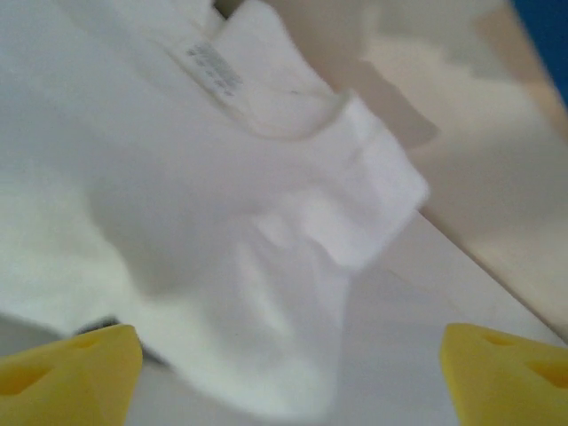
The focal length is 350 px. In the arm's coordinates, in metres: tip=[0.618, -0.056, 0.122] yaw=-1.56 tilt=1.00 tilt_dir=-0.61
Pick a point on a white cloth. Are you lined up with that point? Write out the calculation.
White cloth: pixel (235, 232)
Going straight down, the gripper lands at: (166, 335)
Gap right in the picture ~ 0.016 m
Gap up in the picture ~ 0.043 m
Picture right, in the arm's axes = (cos(yaw), sin(yaw)) = (cos(-1.56), sin(-1.56)) = (0.011, -1.000)
Picture up, in the arm's axes = (-sin(yaw), cos(yaw)) = (1.000, 0.011)
Move = gap right * picture right + gap up * picture up = 0.016 * (0.011, -1.000) + 0.043 * (1.000, 0.011) = (0.043, -0.016) m
New position = tip + move = (0.618, -0.056) + (0.043, -0.016) = (0.661, -0.072) m
Distance to move = sqrt(0.043**2 + (-0.016)**2) = 0.046 m
Lined up (within 0.02 m)? 0.046 >= 0.02, so no
